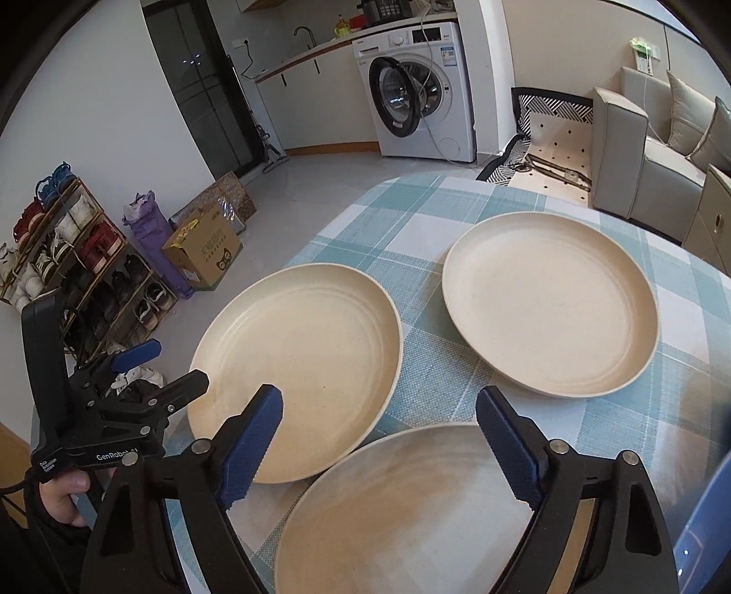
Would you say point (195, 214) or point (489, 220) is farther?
point (195, 214)

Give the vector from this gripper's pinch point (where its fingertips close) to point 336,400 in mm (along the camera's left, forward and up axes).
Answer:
(31, 66, -25)

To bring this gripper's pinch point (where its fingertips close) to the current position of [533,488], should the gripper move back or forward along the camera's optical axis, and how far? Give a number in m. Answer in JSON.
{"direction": "back", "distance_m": 0.071}

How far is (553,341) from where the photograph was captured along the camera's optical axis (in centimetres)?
18.3

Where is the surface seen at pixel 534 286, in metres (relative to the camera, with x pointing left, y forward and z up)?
(-0.137, 0.217, 0.026)

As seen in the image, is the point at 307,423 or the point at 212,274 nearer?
the point at 307,423

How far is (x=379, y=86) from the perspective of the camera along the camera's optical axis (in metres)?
1.14

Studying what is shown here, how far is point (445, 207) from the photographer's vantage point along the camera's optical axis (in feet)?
1.05

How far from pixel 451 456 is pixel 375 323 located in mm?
116

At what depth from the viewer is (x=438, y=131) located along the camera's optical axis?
1.25 m

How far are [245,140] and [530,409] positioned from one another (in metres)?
2.66

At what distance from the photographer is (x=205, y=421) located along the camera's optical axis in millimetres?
190

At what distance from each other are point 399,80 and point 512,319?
145.4 centimetres

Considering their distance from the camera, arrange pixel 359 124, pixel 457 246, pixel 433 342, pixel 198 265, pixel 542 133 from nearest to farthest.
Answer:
pixel 433 342, pixel 457 246, pixel 198 265, pixel 542 133, pixel 359 124

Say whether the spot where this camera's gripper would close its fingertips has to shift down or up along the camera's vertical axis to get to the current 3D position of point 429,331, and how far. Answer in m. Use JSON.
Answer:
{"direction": "up", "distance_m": 0.025}

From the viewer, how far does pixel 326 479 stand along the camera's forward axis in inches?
5.50

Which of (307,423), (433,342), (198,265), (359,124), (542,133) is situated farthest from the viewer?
(359,124)

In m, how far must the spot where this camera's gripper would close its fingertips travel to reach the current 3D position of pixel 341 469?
0.06

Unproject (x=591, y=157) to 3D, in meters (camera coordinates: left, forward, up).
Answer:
(-1.196, 1.028, 0.885)

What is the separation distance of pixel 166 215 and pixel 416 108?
1.44 metres

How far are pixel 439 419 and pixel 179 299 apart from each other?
4.916 ft

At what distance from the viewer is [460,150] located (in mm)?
1278

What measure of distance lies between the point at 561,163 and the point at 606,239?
60.97 inches

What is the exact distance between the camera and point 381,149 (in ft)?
5.09

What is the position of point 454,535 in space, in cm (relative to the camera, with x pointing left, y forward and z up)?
(-4.4, 11.9, -12.6)

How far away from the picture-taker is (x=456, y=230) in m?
0.29

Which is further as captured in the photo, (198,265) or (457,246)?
(198,265)
